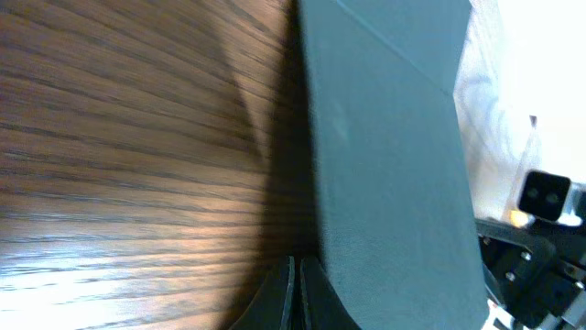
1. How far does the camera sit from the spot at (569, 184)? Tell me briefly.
About 25.4cm from the camera.
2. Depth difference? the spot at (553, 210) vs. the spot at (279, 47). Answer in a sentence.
Depth difference is 13.7cm.
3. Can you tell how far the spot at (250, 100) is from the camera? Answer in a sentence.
I'd say 11.8cm.
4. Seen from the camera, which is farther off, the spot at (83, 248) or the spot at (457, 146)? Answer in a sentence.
That would be the spot at (457, 146).
